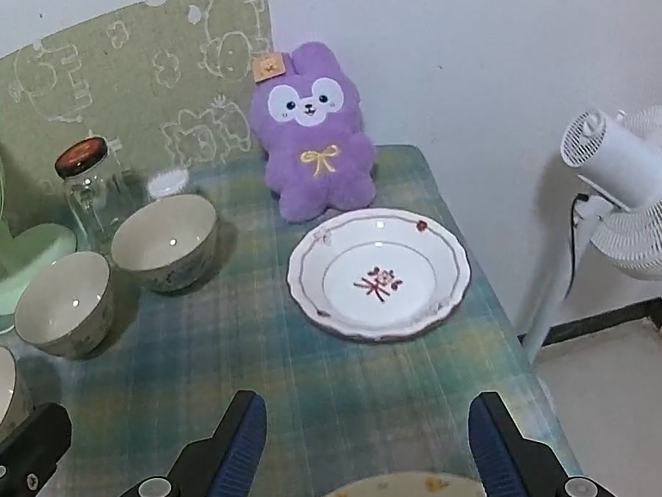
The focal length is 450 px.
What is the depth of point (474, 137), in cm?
68.3
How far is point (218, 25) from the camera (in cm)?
47.7
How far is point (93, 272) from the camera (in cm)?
41.8
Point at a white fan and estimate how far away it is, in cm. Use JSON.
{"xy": [660, 175], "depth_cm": 53.6}
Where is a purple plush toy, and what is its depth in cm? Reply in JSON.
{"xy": [306, 116], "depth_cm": 49.0}
